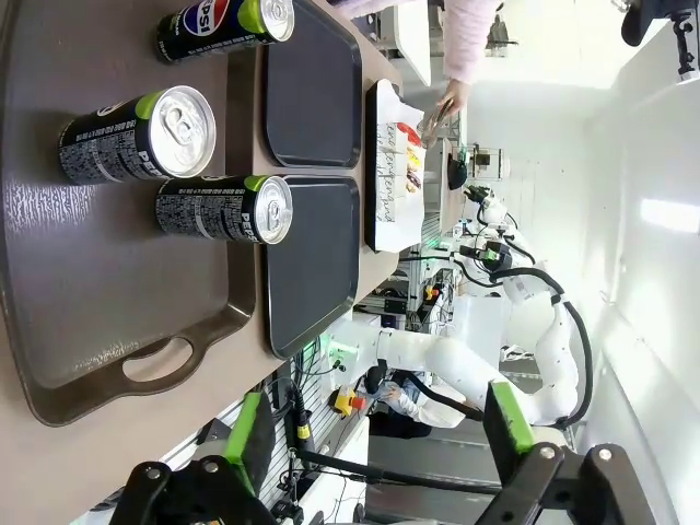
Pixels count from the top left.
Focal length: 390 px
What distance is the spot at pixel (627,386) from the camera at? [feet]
9.9 ft
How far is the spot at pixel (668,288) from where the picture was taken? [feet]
8.4 ft
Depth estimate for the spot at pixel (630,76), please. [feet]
9.4 ft
